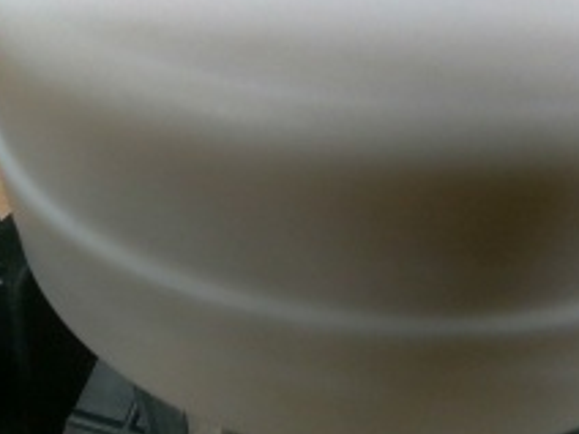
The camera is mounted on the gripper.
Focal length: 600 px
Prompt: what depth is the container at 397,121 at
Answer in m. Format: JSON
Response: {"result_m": 0.039}

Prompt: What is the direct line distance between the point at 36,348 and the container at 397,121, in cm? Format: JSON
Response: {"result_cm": 5.4}

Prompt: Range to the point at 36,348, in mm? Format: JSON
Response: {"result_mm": 72}

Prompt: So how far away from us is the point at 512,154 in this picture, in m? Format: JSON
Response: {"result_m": 0.040}

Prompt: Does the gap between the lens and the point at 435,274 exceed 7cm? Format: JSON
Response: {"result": false}

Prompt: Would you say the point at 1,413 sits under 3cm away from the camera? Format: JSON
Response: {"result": false}

